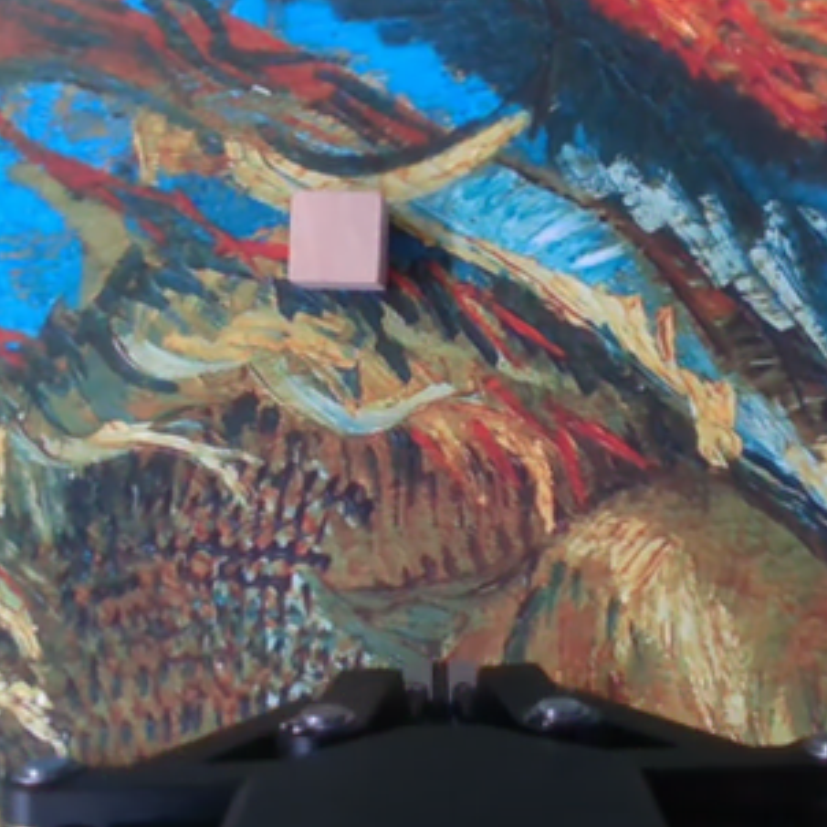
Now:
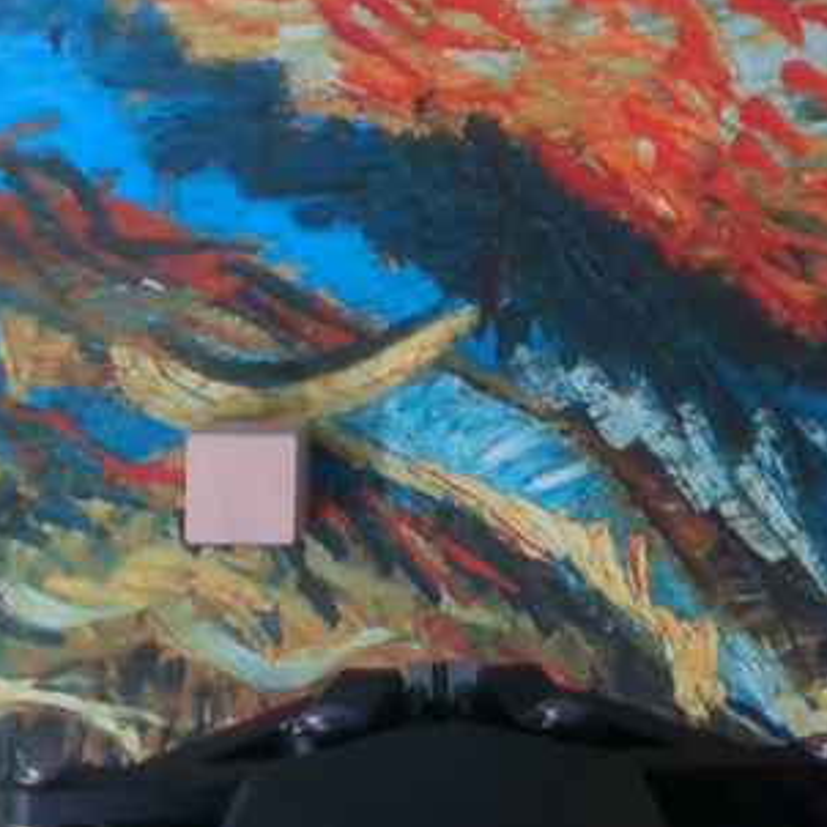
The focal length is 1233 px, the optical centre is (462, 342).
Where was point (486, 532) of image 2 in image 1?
[536, 303]
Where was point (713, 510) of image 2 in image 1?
[730, 286]
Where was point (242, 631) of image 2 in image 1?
[327, 384]
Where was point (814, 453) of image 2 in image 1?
[816, 237]
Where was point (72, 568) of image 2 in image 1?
[187, 327]
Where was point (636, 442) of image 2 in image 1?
[664, 227]
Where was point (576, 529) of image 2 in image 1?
[613, 301]
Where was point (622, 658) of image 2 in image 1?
[653, 414]
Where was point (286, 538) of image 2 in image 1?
[371, 278]
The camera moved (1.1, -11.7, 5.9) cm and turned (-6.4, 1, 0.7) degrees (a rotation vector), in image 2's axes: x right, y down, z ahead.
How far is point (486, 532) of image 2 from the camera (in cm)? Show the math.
Match in image 1: (536, 303)
Lens distortion: small
Without the rotation = (536, 303) rotated by (6.4, -1, -0.7) degrees = (514, 163)
Parallax in y = 163 - 532 = -369 px
Pixels from centre = 163 - 342 = -179 px
Depth = (focal length * move down - pixels from centre * move ahead) / parallax = (1233 * (-11.7) - (-179) * 5.9) / (-369) = (-14426.1 - (-1056.1)) / (-369) = -13370 / (-369) = 36.2 cm
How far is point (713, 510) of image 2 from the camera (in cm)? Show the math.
Match in image 1: (730, 286)
Lens distortion: small
Without the rotation = (730, 286) rotated by (6.4, -1, -0.7) degrees = (709, 144)
Parallax in y = 144 - 510 = -366 px
Pixels from centre = 144 - 342 = -198 px
Depth = (focal length * move down - pixels from centre * move ahead) / parallax = (1233 * (-11.7) - (-198) * 5.9) / (-366) = (-14426.1 - (-1168.2)) / (-366) = -13257.9 / (-366) = 36.2 cm
